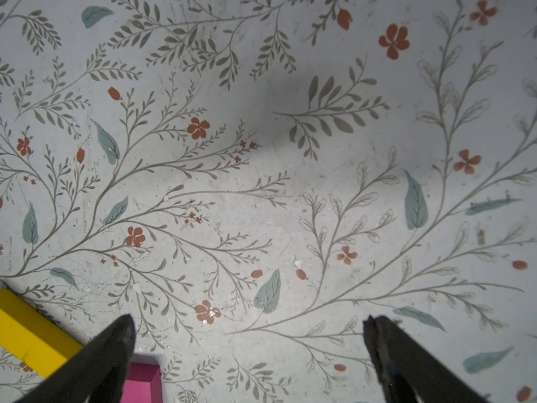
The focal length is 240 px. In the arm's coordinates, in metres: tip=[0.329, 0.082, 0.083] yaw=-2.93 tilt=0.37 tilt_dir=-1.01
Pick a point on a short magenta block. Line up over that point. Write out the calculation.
Short magenta block: at (138, 382)
Going straight down, the gripper lands at: (271, 257)
Gap right in the image ≈ -0.098 m
Gap up in the image ≈ -0.094 m
Image right, in the arm's axes = (cos(yaw), sin(yaw)) = (cos(-2.93), sin(-2.93)) = (-0.978, -0.210)
Image up, in the arm's axes = (-sin(yaw), cos(yaw)) = (0.210, -0.978)
Move = gap right * image right + gap up * image up = -0.098 * (-0.978, -0.210) + (-0.094) * (0.210, -0.978) = (0.076, 0.113) m
Target = tip + move = (0.329, 0.082) + (0.076, 0.113) = (0.405, 0.195) m
Distance to move = sqrt(0.076^2 + 0.113^2) = 0.136 m
Already lined up (within 0.02 m)? 0.136 >= 0.02, so no
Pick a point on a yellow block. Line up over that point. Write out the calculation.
Yellow block: at (12, 323)
Going straight down, the gripper lands at: (271, 257)
Gap right in the image ≈ -0.200 m
Gap up in the image ≈ -0.057 m
Image right, in the arm's axes = (cos(yaw), sin(yaw)) = (cos(-2.93), sin(-2.93)) = (-0.978, -0.210)
Image up, in the arm's axes = (-sin(yaw), cos(yaw)) = (0.210, -0.978)
Move = gap right * image right + gap up * image up = -0.200 * (-0.978, -0.210) + (-0.057) * (0.210, -0.978) = (0.184, 0.098) m
Target = tip + move = (0.329, 0.082) + (0.184, 0.098) = (0.513, 0.180) m
Distance to move = sqrt(0.184^2 + 0.098^2) = 0.208 m
Already lined up (within 0.02 m)? 0.208 >= 0.02, so no
